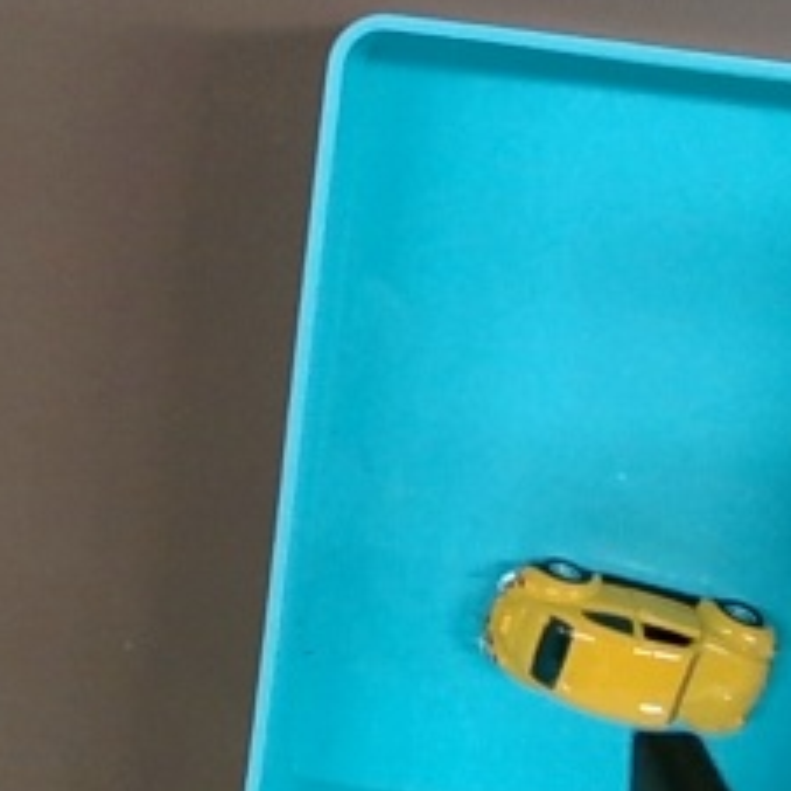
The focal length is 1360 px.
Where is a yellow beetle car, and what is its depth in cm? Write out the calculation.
Location: (624, 649)
Endpoints: (487, 617), (763, 682)
Size in pixels = √((763 − 487)² + (682 − 617)²) = 284 px
Physical size ≈ 10.4 cm
Depth = focal length × physical size / size in pixels = 1360 × 10.4 / 284 = 49.8 cm
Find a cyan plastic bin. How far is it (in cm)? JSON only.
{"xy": [782, 334], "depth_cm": 48.9}
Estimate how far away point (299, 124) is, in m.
0.47
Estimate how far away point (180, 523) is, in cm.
51.2
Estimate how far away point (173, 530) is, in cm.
51.3
